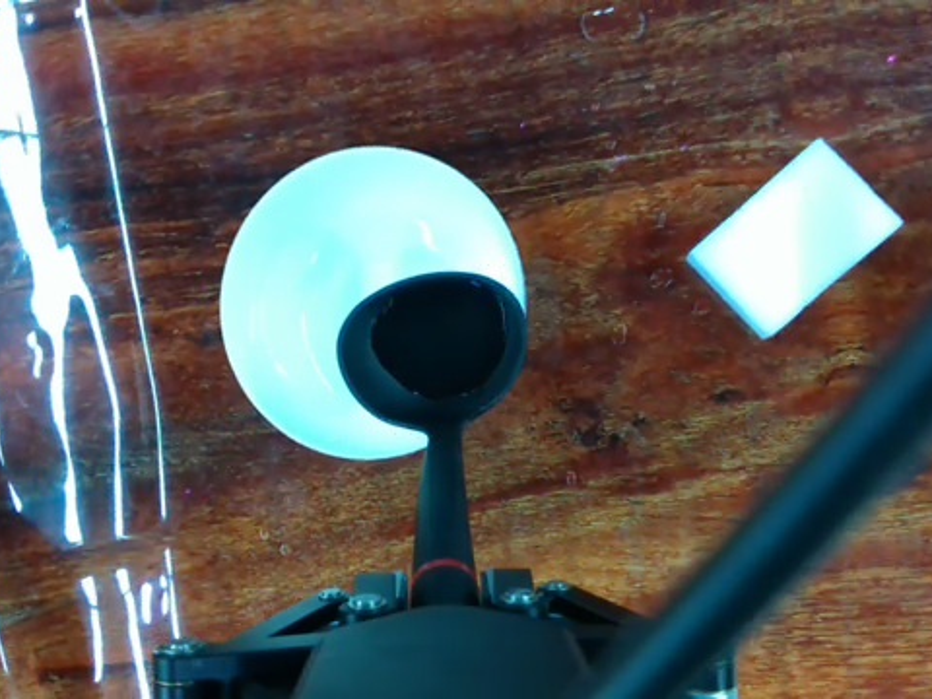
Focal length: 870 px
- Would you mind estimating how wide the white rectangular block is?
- 2.7 in
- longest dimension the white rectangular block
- 4.1 in
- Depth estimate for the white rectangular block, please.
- 20.5 in
